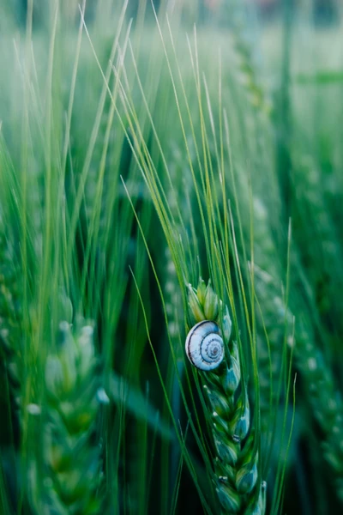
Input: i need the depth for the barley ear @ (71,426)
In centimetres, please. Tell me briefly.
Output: In camera coordinates, the barley ear @ (71,426) has a depth of 22.4 centimetres.
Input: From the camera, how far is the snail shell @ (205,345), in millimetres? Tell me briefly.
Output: The z-distance from the camera to the snail shell @ (205,345) is 232 millimetres.
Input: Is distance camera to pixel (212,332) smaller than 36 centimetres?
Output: yes
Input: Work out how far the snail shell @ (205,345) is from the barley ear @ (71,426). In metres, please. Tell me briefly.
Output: Going straight from the snail shell @ (205,345) to the barley ear @ (71,426) covers 0.042 metres.
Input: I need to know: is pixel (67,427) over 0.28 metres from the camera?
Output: no
